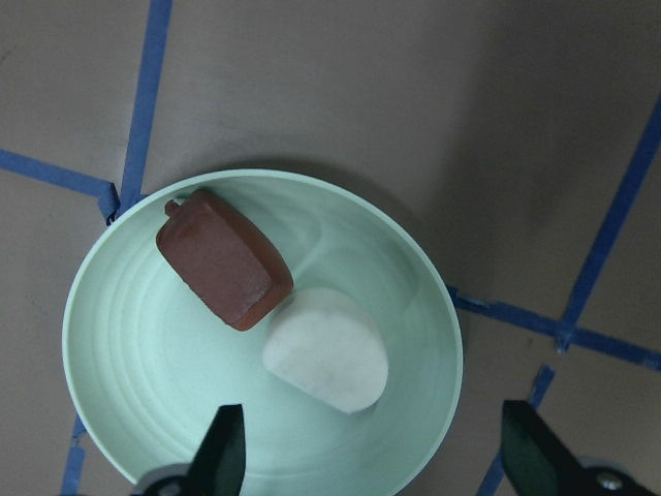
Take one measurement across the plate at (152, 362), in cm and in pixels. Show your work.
Real span ≈ 18.4 cm
Edges: (63, 332), (459, 332)
Apparent span = 459 − 63 = 396 px
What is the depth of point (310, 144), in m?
0.222
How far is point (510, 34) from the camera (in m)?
0.207
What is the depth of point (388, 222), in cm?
20.7
